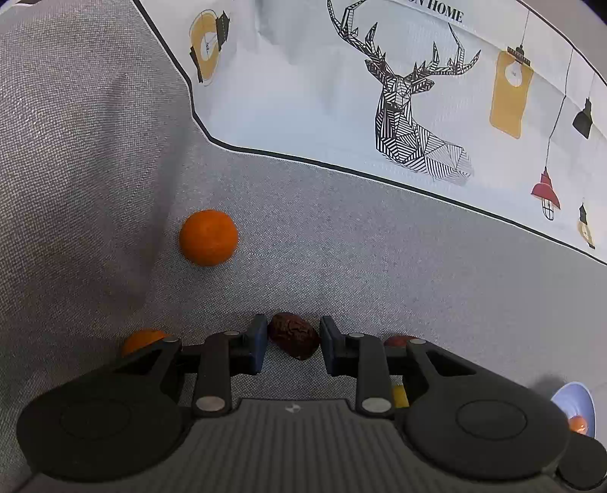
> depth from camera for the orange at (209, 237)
approximately 171 millimeters
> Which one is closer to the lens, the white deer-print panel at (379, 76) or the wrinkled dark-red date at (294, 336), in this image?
the wrinkled dark-red date
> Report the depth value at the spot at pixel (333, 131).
approximately 254 millimeters
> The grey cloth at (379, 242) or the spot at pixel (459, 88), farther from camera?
the spot at pixel (459, 88)
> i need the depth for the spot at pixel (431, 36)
approximately 224 millimeters
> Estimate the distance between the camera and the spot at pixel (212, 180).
approximately 210 millimeters
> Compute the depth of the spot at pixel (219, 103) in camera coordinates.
approximately 219 millimeters
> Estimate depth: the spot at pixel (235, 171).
approximately 220 millimeters
